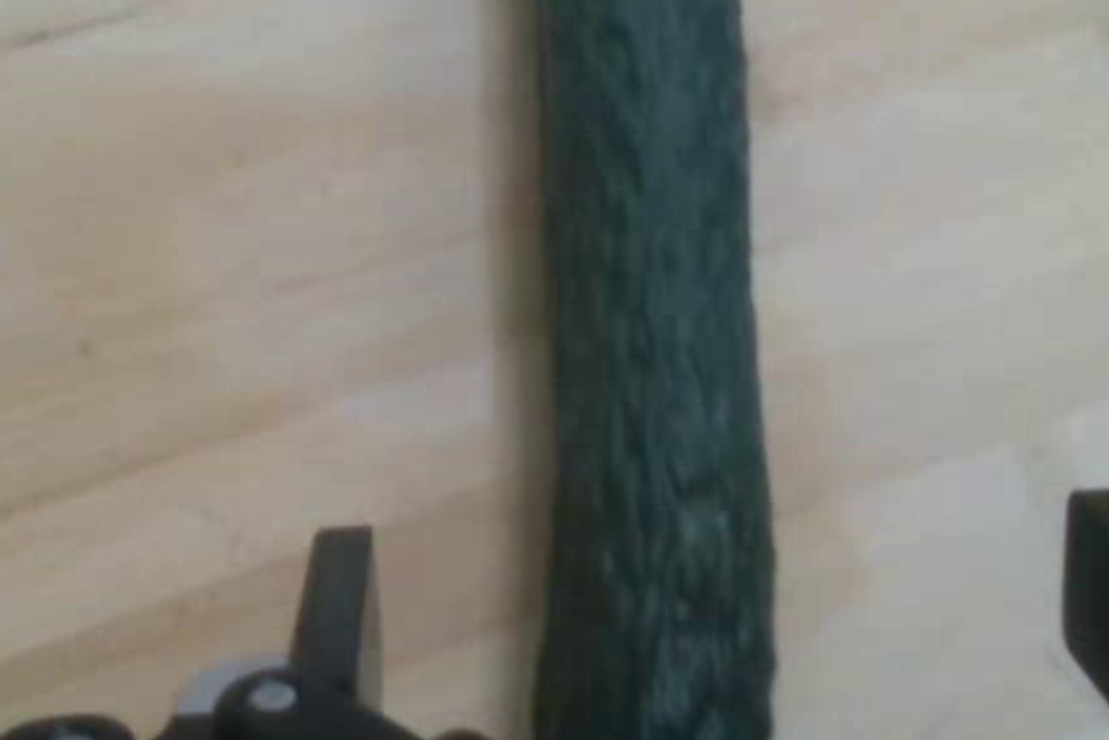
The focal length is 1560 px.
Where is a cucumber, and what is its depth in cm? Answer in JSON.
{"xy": [658, 645], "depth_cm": 22.9}
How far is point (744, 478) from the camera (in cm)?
24.4
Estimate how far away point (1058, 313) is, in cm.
28.8
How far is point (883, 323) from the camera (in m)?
0.287
